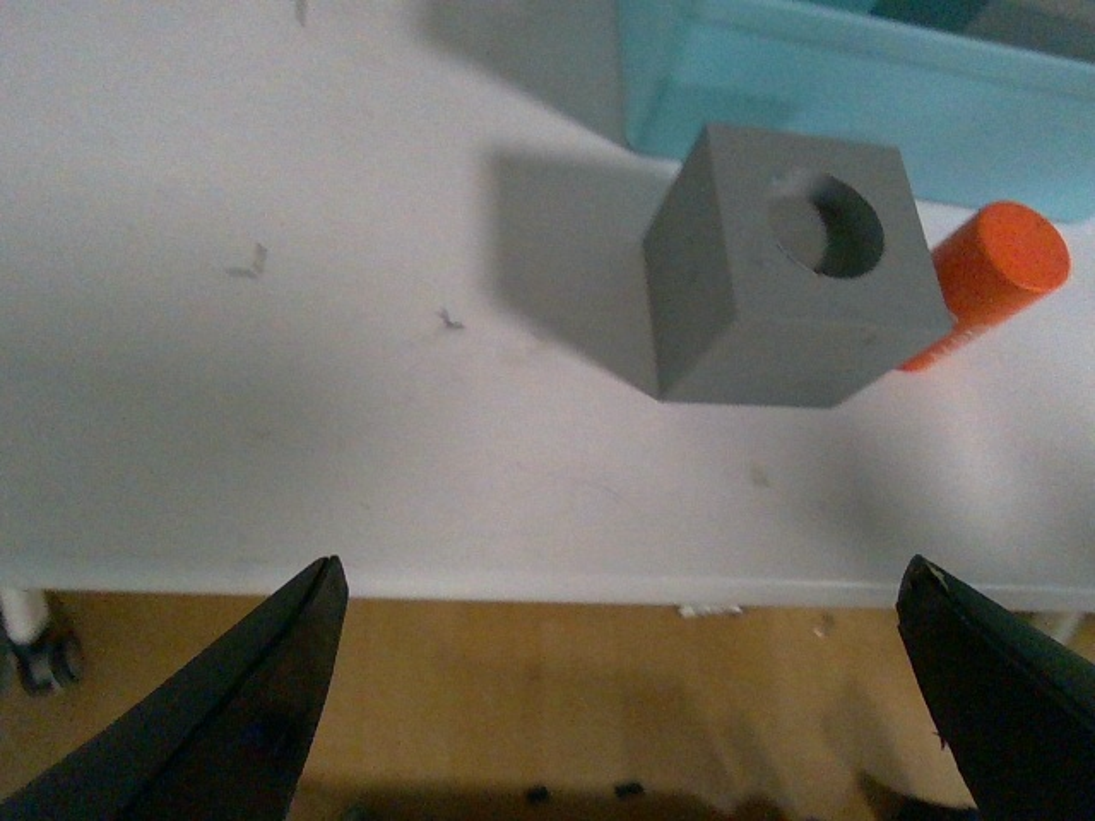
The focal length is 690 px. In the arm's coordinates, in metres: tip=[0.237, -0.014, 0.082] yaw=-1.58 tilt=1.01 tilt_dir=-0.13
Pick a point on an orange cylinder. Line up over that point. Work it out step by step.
Orange cylinder: at (1005, 257)
Going straight down, the gripper lands at: (474, 688)
Gap right in the picture ≈ 0.196 m
Gap up in the picture ≈ 0.160 m
Picture right, in the arm's axes = (cos(yaw), sin(yaw)) = (cos(-1.58), sin(-1.58)) = (-0.009, -1.000)
Picture up, in the arm's axes = (-sin(yaw), cos(yaw)) = (1.000, -0.009)
Move = gap right × picture right + gap up × picture up = 0.196 × (-0.009, -1.000) + 0.160 × (1.000, -0.009) = (0.158, -0.197) m
New position = tip + move = (0.237, -0.014) + (0.158, -0.197) = (0.395, -0.211) m
Distance to move = √(0.158² + (-0.197)²) = 0.253 m
Lined up to begin with (within 0.02 m)? 0.253 ≥ 0.02, so no
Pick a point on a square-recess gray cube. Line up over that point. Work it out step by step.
Square-recess gray cube: at (793, 283)
Going straight down, the gripper lands at: (474, 688)
Gap right in the picture ≈ 0.097 m
Gap up in the picture ≈ 0.131 m
Picture right, in the arm's axes = (cos(yaw), sin(yaw)) = (cos(-1.58), sin(-1.58)) = (-0.009, -1.000)
Picture up, in the arm's axes = (-sin(yaw), cos(yaw)) = (1.000, -0.009)
Move = gap right × picture right + gap up × picture up = 0.097 × (-0.009, -1.000) + 0.131 × (1.000, -0.009) = (0.130, -0.098) m
New position = tip + move = (0.237, -0.014) + (0.130, -0.098) = (0.367, -0.112) m
Distance to move = √(0.130² + (-0.098)²) = 0.163 m
Lined up to begin with (within 0.02 m)? 0.163 ≥ 0.02, so no
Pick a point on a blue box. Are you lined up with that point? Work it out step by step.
Blue box: at (989, 120)
Going straight down, the gripper lands at: (474, 688)
Gap right in the picture ≈ 0.223 m
Gap up in the picture ≈ 0.254 m
Picture right, in the arm's axes = (cos(yaw), sin(yaw)) = (cos(-1.58), sin(-1.58)) = (-0.009, -1.000)
Picture up, in the arm's axes = (-sin(yaw), cos(yaw)) = (1.000, -0.009)
Move = gap right × picture right + gap up × picture up = 0.223 × (-0.009, -1.000) + 0.254 × (1.000, -0.009) = (0.252, -0.225) m
New position = tip + move = (0.237, -0.014) + (0.252, -0.225) = (0.489, -0.239) m
Distance to move = √(0.252² + (-0.225)²) = 0.338 m
Lined up (within 0.02 m)? 0.338 ≥ 0.02, so no
